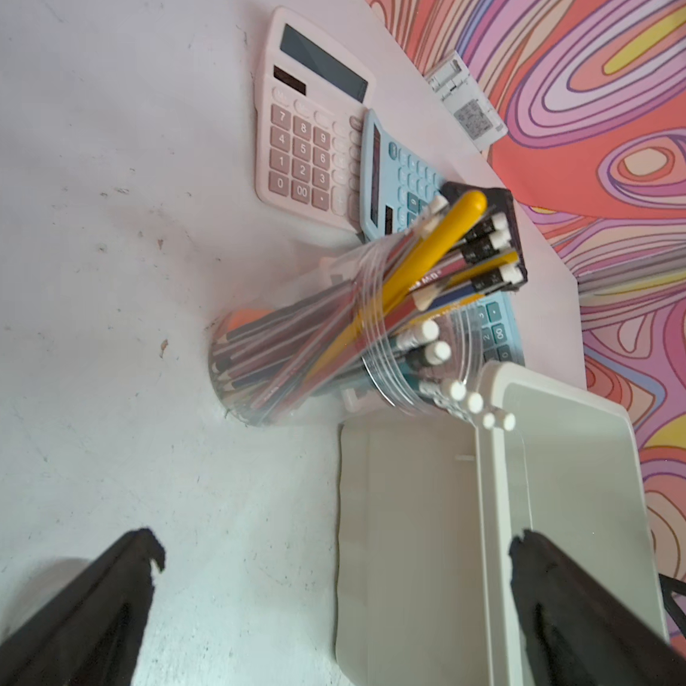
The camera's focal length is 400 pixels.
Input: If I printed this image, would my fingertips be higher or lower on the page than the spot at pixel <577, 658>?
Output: The fingertips are higher in the image.
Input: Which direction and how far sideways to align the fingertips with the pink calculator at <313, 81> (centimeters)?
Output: Should be 1.3cm to the left.
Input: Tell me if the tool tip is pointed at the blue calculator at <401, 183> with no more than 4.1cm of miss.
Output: No.
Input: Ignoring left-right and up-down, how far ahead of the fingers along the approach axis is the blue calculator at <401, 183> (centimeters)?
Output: About 36.7cm, forward only.
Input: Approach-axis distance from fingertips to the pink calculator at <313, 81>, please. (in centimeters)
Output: About 33.3cm along the axis.
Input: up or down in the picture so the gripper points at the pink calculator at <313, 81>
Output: Up, in the image.
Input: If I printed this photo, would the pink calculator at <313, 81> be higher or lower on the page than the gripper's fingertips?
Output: The pink calculator at <313, 81> is higher in the photo.
